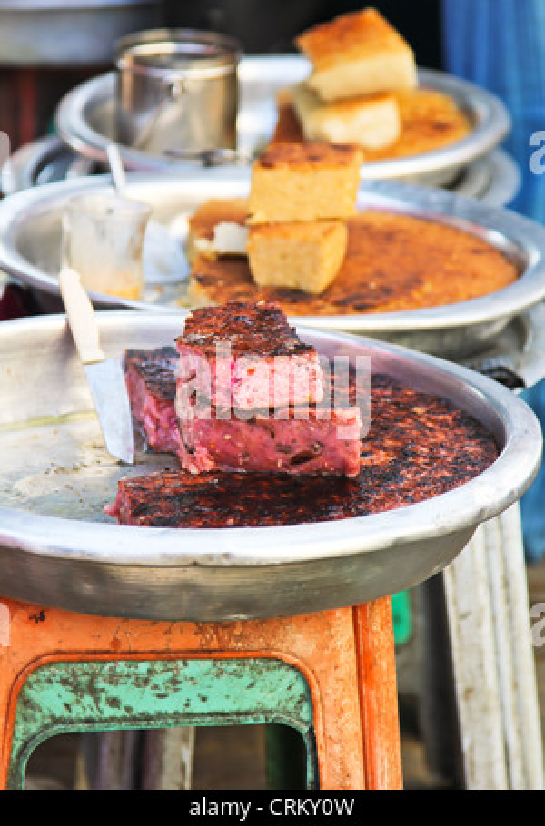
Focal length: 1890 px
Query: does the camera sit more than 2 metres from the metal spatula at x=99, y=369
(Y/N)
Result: N
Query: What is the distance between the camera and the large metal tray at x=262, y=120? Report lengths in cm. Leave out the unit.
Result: 241.5
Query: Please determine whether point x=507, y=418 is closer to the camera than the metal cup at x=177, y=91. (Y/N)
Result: Y
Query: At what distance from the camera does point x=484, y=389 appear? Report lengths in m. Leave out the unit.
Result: 1.257
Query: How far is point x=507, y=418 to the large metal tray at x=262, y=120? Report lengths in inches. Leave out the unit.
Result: 50.0
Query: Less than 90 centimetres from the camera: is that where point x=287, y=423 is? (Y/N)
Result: N
